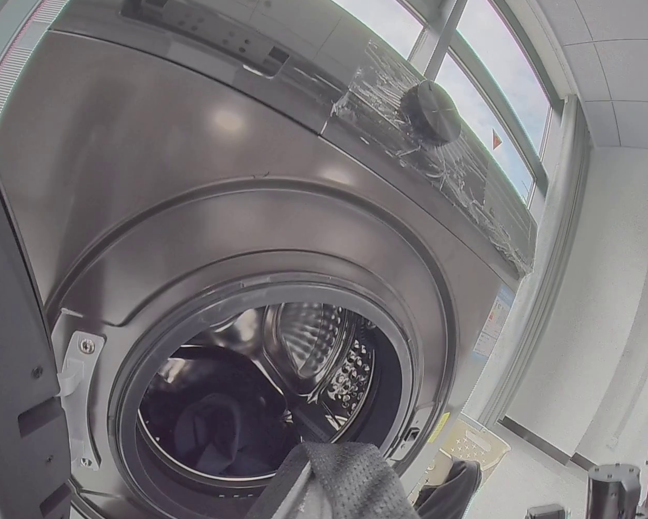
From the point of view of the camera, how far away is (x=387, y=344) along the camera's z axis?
274 millimetres

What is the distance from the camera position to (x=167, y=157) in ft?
0.493

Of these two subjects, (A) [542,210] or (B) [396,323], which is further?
(A) [542,210]

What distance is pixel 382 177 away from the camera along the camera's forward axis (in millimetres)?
215

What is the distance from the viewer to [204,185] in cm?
16.4

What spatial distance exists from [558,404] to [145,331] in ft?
8.407

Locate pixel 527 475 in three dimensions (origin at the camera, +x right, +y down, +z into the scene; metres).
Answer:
(1.226, 1.224, 1.011)

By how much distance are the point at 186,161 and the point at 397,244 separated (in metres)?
0.180

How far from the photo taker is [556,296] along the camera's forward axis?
1.774 m

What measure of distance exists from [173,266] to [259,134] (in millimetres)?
103

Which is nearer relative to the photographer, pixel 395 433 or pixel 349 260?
pixel 349 260

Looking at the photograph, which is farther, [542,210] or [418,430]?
[542,210]

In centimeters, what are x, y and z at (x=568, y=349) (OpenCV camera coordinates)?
(194.0, 62.2, 156.8)

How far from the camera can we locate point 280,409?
1.737 ft

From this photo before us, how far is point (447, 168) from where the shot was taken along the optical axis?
23.7 cm

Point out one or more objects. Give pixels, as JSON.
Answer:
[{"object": "wall", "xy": [627, 277]}]

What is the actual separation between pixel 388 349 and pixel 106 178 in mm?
286

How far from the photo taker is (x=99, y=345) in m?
0.149
